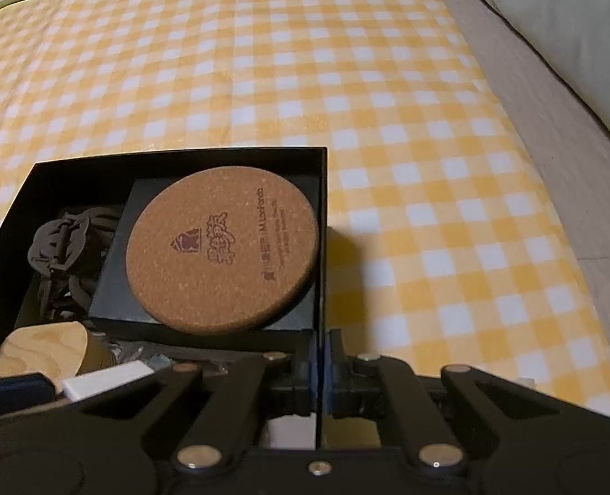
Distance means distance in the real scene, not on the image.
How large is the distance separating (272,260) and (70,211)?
0.166 m

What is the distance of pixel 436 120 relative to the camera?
0.314 meters

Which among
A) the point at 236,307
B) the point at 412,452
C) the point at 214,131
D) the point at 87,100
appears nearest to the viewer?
the point at 412,452

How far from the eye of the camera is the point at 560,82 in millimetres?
356

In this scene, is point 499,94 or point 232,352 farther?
point 499,94

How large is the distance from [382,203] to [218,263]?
5.23 inches

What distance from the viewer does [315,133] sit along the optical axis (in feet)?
1.023

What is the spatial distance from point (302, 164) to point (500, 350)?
155mm

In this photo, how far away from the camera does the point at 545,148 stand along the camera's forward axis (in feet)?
1.001

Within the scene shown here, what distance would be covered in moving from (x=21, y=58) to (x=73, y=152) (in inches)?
9.98

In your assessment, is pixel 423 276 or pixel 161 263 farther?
pixel 423 276

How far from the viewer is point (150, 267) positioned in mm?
188

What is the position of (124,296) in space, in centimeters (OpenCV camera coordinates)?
(-9.0, 2.5, 19.0)

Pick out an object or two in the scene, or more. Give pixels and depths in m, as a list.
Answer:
- round cork coaster [224,249]: 0.191 m
- smaller black box [114,289]: 0.192 m
- yellow checked cloth [259,62]: 0.364 m

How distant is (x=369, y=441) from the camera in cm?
17.3

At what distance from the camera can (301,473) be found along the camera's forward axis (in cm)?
5.3

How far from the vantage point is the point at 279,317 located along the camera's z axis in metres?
0.178

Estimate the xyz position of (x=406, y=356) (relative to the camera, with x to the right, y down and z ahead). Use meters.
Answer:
(0.055, 0.060, 0.216)
